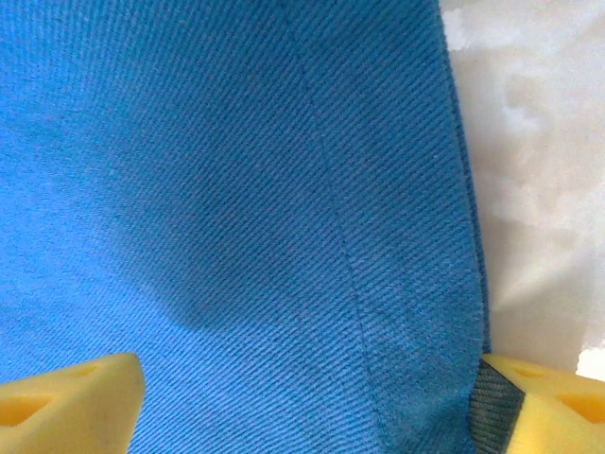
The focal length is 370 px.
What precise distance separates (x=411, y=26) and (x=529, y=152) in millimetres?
35

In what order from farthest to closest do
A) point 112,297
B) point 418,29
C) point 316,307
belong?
point 112,297
point 316,307
point 418,29

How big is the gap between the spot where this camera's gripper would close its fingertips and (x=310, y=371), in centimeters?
0.4

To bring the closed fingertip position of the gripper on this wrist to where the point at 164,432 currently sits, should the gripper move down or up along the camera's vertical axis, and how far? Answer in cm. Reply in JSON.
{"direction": "down", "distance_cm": 3.0}

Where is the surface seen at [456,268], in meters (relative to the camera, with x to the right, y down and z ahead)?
(0.034, 0.008, 0.083)

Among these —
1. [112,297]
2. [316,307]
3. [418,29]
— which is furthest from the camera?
[112,297]

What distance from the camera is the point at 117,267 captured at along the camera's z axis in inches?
4.32

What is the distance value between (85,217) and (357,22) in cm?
9.1

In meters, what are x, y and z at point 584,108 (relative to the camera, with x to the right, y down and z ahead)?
(0.055, -0.024, 0.072)

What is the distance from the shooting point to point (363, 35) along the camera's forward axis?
75 millimetres

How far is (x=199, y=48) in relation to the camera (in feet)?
0.275

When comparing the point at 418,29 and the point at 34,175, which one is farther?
the point at 34,175

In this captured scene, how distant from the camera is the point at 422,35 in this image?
7.3 centimetres

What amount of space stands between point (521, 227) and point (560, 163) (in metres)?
0.015

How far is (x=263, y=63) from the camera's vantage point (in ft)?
0.267

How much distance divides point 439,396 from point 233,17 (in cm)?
10.1

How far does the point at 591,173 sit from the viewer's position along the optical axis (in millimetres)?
75

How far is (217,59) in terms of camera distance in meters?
0.084

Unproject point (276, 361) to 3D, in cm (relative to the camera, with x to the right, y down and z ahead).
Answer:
(-0.7, 3.5, 10.0)

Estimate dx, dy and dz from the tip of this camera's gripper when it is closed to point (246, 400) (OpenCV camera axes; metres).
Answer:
(-0.017, 0.013, 0.013)

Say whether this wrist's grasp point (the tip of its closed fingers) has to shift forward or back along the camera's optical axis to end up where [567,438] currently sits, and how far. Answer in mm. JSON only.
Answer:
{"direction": "back", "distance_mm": 34}

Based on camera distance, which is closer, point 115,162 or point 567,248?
point 567,248

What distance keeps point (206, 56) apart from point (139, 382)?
81 millimetres

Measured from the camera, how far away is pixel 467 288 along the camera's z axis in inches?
3.31

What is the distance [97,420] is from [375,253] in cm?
6.9

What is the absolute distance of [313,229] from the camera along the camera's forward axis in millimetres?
89
